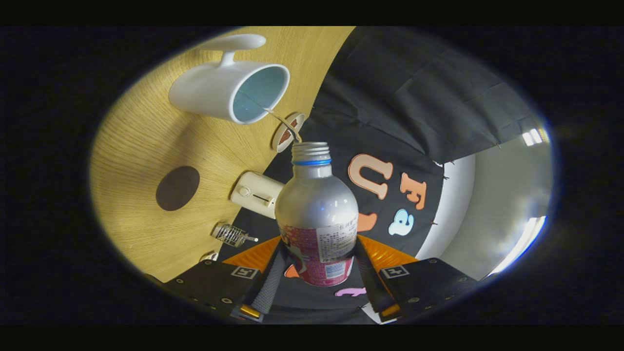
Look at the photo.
I'm about to grab the bottle near (317, 211). How wide is it?
(1) 16 mm (2) 55 mm (3) 29 mm
Answer: (2)
What's the camera's distance to the bottle near (317, 211)?
(1) 98 mm (2) 194 mm
Answer: (1)
